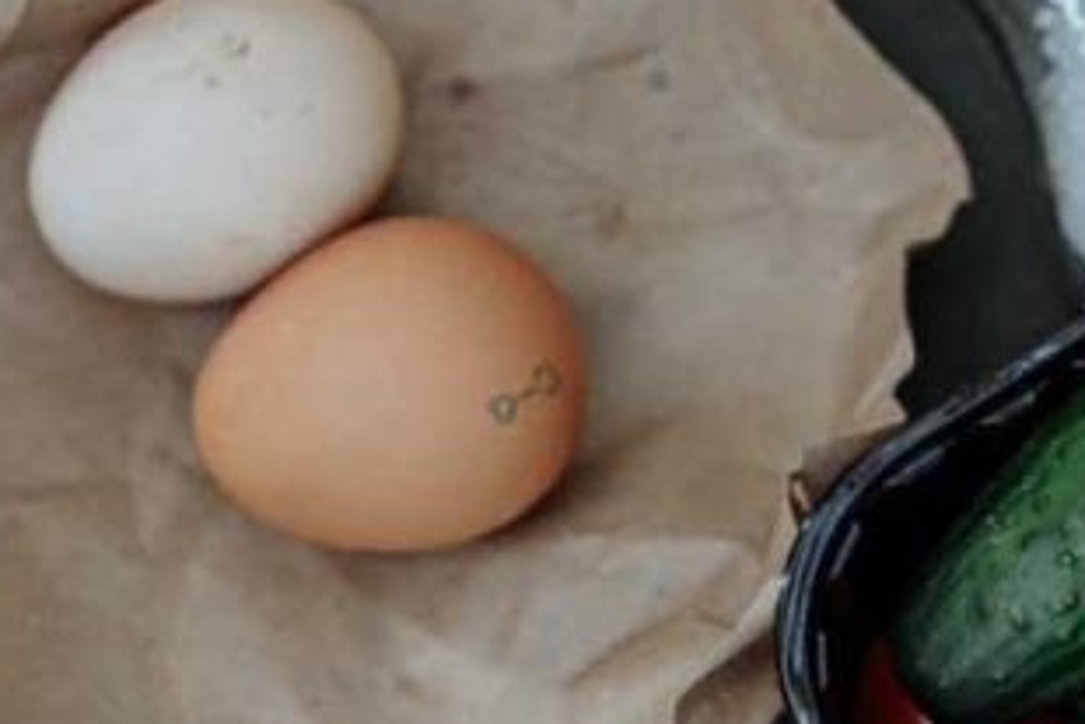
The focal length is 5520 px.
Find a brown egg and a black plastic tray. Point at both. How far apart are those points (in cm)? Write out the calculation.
Brown egg: pixel (397, 389), depth ≈ 76.7 cm
Black plastic tray: pixel (985, 424), depth ≈ 76.3 cm
Difference in the image plane ≈ 8.2 cm
Depth difference = 76.7 − 76.3 = 0.4 cm
Straight-line distance = √(difference in the image plane² + depth difference²) = √(8.2² + 0.4²) = 8.2 cm
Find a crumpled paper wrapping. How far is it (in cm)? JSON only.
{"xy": [50, 417], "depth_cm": 80.1}
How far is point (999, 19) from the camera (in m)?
0.813
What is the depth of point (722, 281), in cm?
81.1
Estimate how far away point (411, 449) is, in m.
0.770
